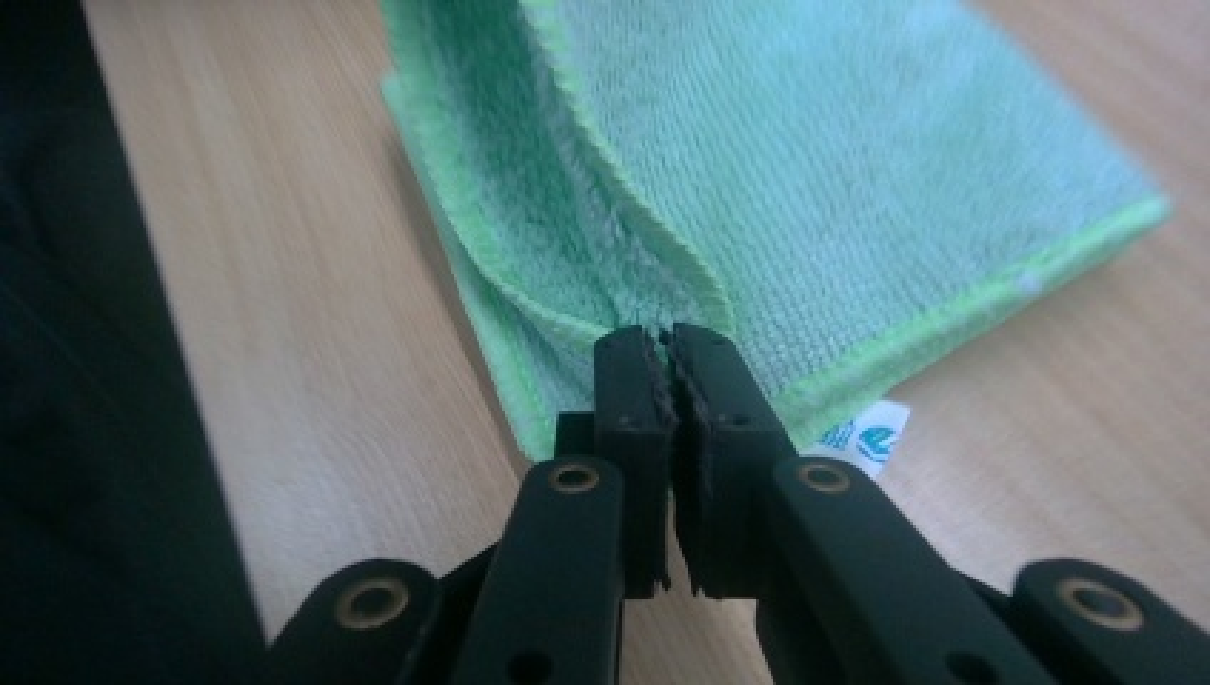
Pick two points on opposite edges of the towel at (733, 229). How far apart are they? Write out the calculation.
Real span: about 13.1 cm
Opposite edges: (438, 229), (1145, 229)
Span in the image = 1145 - 438 = 707 px
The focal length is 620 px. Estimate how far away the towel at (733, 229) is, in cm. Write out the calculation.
Distance = focal length * real span / span in the image = 620 * 13.1 / 707 = 11.5 cm
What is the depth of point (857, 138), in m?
0.126
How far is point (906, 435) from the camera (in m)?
0.110
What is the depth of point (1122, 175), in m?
0.110
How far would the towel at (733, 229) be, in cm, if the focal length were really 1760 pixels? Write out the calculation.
Distance = focal length * real span / span in the image = 1760 * 13.1 / 707 = 32.6 cm
